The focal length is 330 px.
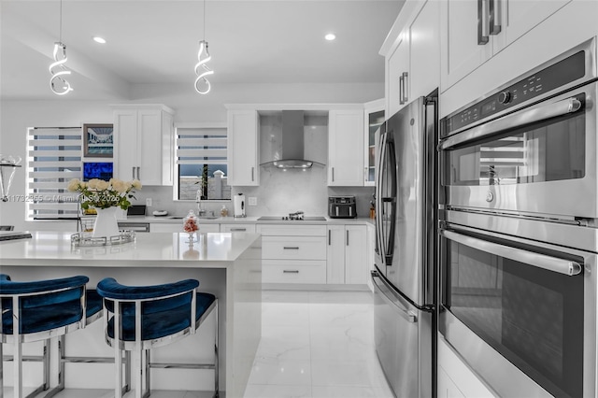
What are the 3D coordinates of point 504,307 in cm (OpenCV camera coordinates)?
(67, 35, 106)

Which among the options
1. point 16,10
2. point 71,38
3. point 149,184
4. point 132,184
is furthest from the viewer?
point 149,184

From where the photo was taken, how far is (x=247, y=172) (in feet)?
14.7

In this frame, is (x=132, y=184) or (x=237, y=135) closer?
(x=132, y=184)

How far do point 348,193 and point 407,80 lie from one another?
2.78m

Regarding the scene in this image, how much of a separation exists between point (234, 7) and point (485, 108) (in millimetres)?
2555

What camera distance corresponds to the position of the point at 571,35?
782 millimetres

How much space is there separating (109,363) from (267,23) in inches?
122

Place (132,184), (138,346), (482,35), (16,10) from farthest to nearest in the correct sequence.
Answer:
(16,10) → (132,184) → (138,346) → (482,35)

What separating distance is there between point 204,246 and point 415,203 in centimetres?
134

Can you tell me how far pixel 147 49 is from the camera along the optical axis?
3791 mm

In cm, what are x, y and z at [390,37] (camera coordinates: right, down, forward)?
(66, -117, 238)

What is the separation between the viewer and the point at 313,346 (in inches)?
105

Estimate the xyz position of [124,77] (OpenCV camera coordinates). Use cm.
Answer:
(-249, -174, 467)

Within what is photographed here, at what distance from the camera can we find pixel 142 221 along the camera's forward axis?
4234 millimetres

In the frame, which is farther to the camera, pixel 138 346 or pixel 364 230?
pixel 364 230

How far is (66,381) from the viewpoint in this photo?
6.98ft

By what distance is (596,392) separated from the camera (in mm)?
714

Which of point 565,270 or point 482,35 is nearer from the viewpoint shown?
point 565,270

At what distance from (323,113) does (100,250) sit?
11.2 ft

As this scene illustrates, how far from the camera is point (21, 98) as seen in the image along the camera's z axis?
4859mm

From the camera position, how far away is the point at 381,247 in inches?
84.7

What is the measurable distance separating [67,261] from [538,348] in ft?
6.76
